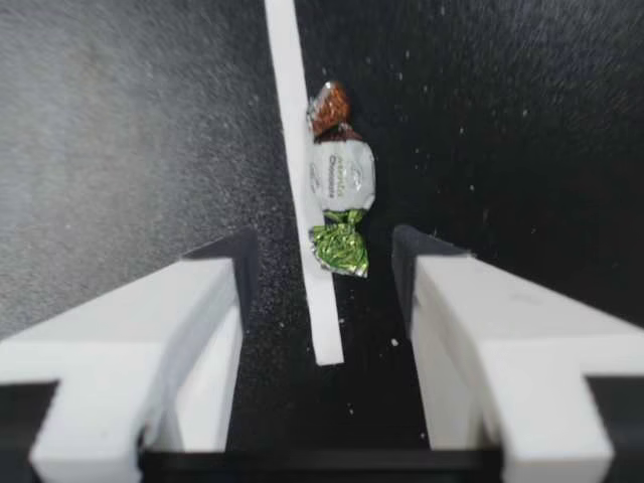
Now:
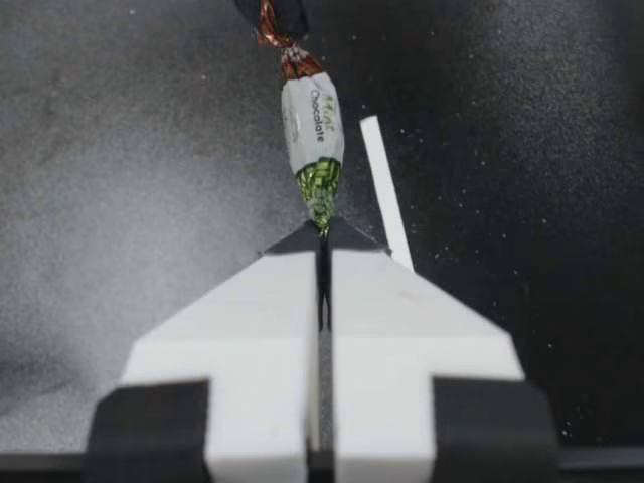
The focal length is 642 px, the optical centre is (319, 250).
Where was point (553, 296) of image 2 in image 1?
[525, 253]
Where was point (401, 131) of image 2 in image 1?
out of view
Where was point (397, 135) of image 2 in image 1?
out of view
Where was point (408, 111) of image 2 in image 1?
out of view
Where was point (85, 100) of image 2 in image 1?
out of view
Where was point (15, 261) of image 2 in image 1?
out of view
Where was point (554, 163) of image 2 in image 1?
[553, 49]
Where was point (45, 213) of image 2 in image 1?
out of view
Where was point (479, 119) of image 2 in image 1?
out of view
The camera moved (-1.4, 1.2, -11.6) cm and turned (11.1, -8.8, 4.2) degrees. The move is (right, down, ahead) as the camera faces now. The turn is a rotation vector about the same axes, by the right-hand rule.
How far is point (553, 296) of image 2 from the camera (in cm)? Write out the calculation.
Same point in image 1: (525, 253)
Lens distortion: small
Without the rotation = (525, 253) rotated by (-11.1, 8.8, -4.2) degrees = (650, 363)
Disparity in x = 650 − 553 = 97 px
Pixels from centre = 650 − 319 = 331 px
Depth = (focal length × move right − pixels from centre × move ahead) ÷ disparity = (642 × (-1.4) − 331 × (-11.6)) ÷ 97 = (-898.8 − (-3839.6)) ÷ 97 = 2940.8 ÷ 97 = 30.3 cm
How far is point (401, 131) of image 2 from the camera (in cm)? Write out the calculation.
Same point in image 1: out of view, so can't triangulate
Depth ≈ 33.5 cm
